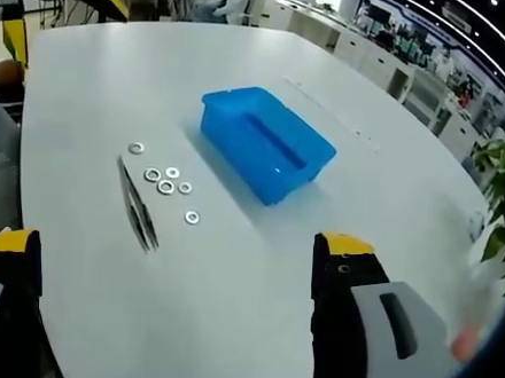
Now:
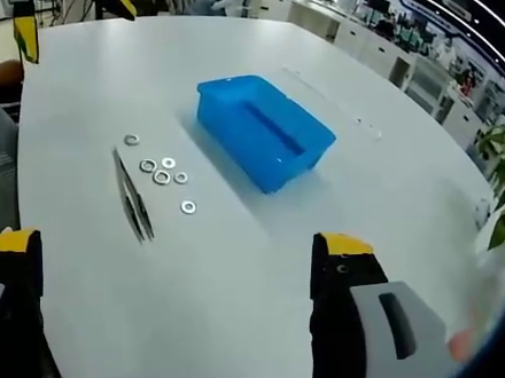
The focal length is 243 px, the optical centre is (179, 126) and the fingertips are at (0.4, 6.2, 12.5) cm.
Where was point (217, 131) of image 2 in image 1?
[220, 142]
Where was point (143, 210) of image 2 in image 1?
[148, 220]
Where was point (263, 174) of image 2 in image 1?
[264, 186]
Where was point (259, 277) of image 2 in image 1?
[260, 286]
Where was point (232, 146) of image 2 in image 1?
[235, 157]
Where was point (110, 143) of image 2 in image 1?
[115, 152]
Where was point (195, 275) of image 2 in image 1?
[198, 284]
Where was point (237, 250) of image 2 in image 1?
[238, 260]
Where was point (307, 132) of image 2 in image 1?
[307, 144]
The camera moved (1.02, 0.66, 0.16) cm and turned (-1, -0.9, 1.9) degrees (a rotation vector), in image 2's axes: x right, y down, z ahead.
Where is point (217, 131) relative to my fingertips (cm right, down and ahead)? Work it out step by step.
In image 1: (220, 142)
Lens distortion: small
Corrected for the turn = (220, 142) rotated by (1, 0.9, -1.9) degrees = (224, 136)
Disparity in x = 224 - 217 = 7 px, too small to triangulate
Depth: about 31.4 cm
Right of the camera = (x - centre x) * depth / focal length = (217 - 179) * 31.4 / 243 = 4.9 cm
Down from the camera = (y - centre y) * depth / focal length = (131 - 126) * 31.4 / 243 = 0.6 cm
From the fingertips = (right, down, depth) - fingertips = (4.9, 0.6, 31.4) - (0.4, 6.2, 12.5) = (4.5, -5.6, 18.9) cm
If I closed now, would that point be between the fingertips? no
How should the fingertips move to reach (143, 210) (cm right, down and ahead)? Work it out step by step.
In image 1: (148, 220)
Lens distortion: small
Corrected for the turn = (148, 220) rotated by (1, 0.9, -1.9) degrees = (155, 216)
Disparity in x = 155 - 143 = 12 px
Pixels from centre = 155 - 179 = -24 px
Depth = (focal length * move right - pixels from centre * move ahead) / disparity = (243 * 1.02 - (-24) * 0.16) / 12 = (247.86 - (-3.84)) / 12 = 251.7 / 12 = 21.0 cm
Right of the camera: about -3.3 cm
Down from the camera: about 7.6 cm
From the fingertips = (right, down, depth) - fingertips = (-3.3, 7.6, 21.0) - (0.4, 6.2, 12.5) = (-3.7, 1.4, 8.5) cm
If I closed now, would that point be between the fingertips? no
